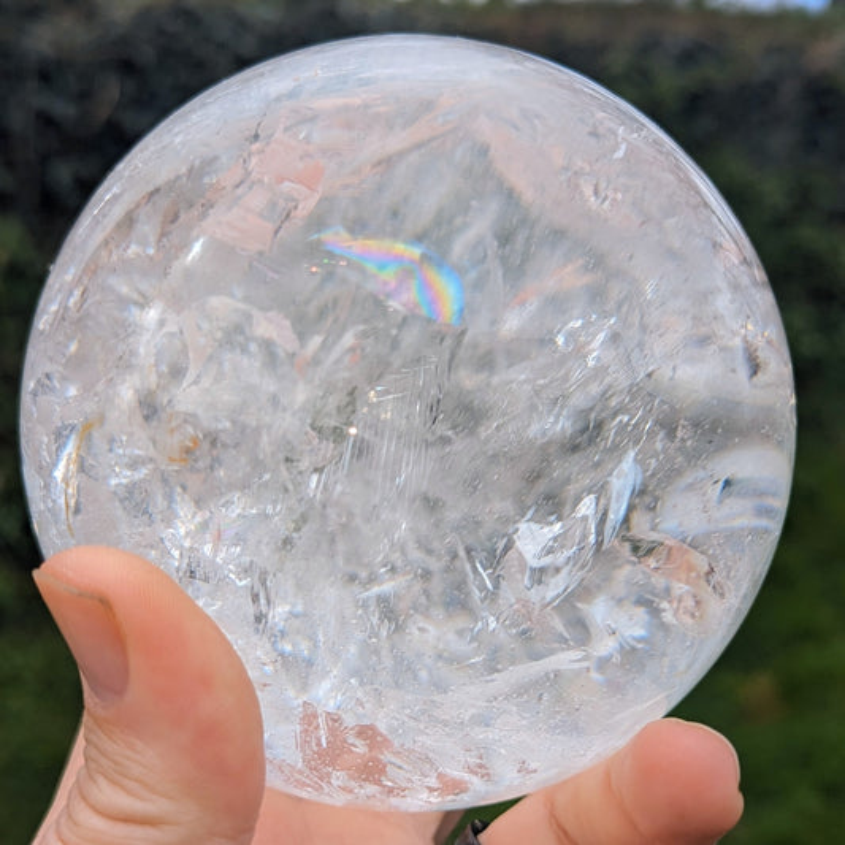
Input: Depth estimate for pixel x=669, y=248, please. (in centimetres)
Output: roughly 16.5 cm
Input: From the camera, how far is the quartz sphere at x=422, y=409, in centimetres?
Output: roughly 15.6 cm
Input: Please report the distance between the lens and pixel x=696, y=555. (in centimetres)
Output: roughly 16.6 cm
